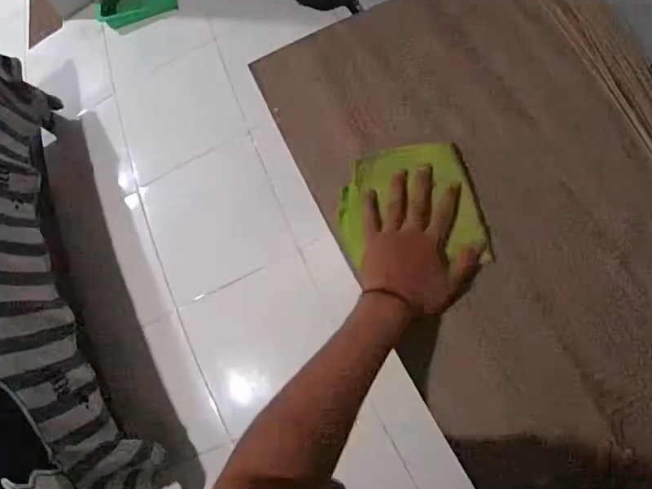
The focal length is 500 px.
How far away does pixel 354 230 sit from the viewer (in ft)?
1.897

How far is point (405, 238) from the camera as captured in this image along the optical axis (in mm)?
559

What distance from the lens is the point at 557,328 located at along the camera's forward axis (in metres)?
0.525

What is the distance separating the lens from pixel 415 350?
54.3 cm

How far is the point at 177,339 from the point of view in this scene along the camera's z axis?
1391 millimetres

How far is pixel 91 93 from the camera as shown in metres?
1.734

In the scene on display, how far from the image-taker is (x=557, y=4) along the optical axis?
2.052ft

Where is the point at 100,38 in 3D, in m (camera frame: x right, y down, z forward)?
(-0.972, -0.832, 1.811)

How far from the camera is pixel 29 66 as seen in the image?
5.909 feet

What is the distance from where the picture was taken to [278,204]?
4.810ft
